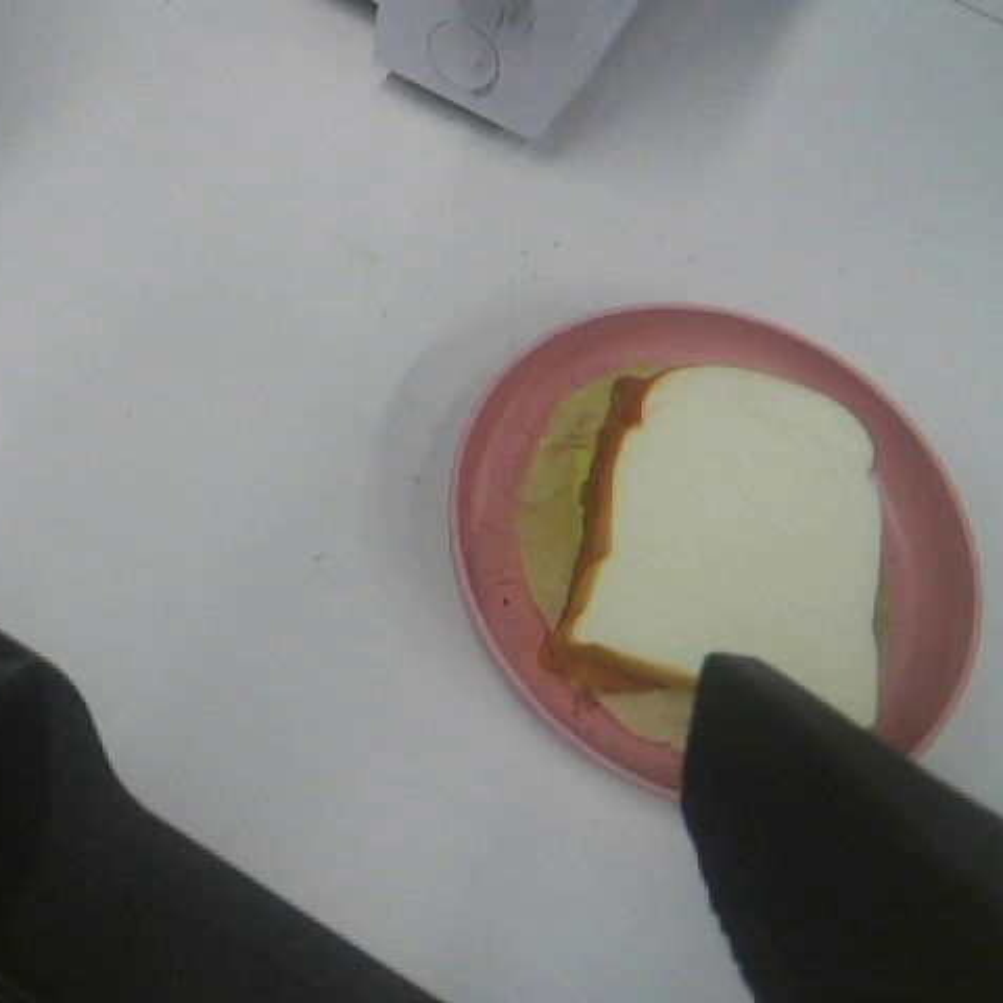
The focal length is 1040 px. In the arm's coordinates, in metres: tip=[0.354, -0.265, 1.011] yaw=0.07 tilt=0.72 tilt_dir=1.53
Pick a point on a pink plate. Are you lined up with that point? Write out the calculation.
Pink plate: pixel (928, 558)
Where the gripper would land if lowered vertically: (278, 807)
Gap right in the picture ≈ 0.256 m
Gap up in the picture ≈ 0.095 m
Picture right, in the arm's axes = (cos(yaw), sin(yaw)) = (cos(0.07), sin(0.07)) = (0.998, 0.070)
Picture up, in the arm's axes = (-sin(yaw), cos(yaw)) = (-0.070, 0.998)
Move = gap right × picture right + gap up × picture up = 0.256 × (0.998, 0.070) + 0.095 × (-0.070, 0.998) = (0.249, 0.113) m
New position = tip + move = (0.354, -0.265) + (0.249, 0.113) = (0.603, -0.152) m
Length of the move = √(0.249² + 0.113²) = 0.273 m
Lined up (within 0.02 m)? 0.273 ≥ 0.02, so no
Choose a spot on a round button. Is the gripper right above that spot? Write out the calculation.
Round button: pixel (464, 57)
Where the gripper would land if lowered vertically: (278, 807)
Gap right in the picture ≈ 0.075 m
Gap up in the picture ≈ 0.324 m
Picture right, in the arm's axes = (cos(yaw), sin(yaw)) = (cos(0.07), sin(0.07)) = (0.998, 0.070)
Picture up, in the arm's axes = (-sin(yaw), cos(yaw)) = (-0.070, 0.998)
Move = gap right × picture right + gap up × picture up = 0.075 × (0.998, 0.070) + 0.324 × (-0.070, 0.998) = (0.052, 0.329) m
New position = tip + move = (0.354, -0.265) + (0.052, 0.329) = (0.406, 0.064) m
Length of the move = √(0.052² + 0.329²) = 0.333 m
Lined up (within 0.02 m)? 0.333 ≥ 0.02, so no
